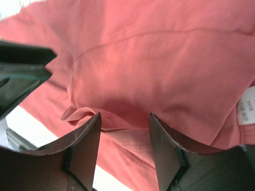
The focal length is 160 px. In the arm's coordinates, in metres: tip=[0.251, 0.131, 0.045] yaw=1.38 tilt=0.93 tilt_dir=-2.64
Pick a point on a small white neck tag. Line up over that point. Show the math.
Small white neck tag: pixel (247, 105)
Going straight down, the gripper lands at: (143, 110)
Gap right in the picture ~ 0.091 m
Gap up in the picture ~ 0.021 m
Picture right, in the arm's axes = (cos(yaw), sin(yaw)) = (cos(1.38), sin(1.38)) = (0.190, 0.982)
Picture up, in the arm's axes = (-sin(yaw), cos(yaw)) = (-0.982, 0.190)
Move = gap right * picture right + gap up * picture up = 0.091 * (0.190, 0.982) + 0.021 * (-0.982, 0.190) = (-0.003, 0.093) m
Goal = tip + move = (0.251, 0.131) + (-0.003, 0.093) = (0.248, 0.224) m
Distance to move = sqrt((-0.003)**2 + 0.093**2) = 0.093 m
Lined up before moving (within 0.02 m)? 0.093 >= 0.02, so no
